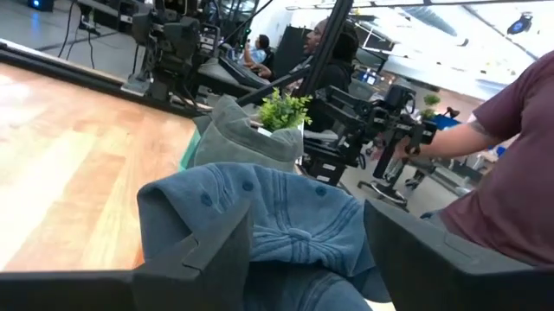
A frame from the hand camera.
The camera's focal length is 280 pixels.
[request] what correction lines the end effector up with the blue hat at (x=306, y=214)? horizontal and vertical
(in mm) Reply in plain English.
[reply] Slide 13 millimetres to the right and 72 millimetres down.
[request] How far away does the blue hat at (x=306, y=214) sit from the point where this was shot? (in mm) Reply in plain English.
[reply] 241 millimetres from the camera.
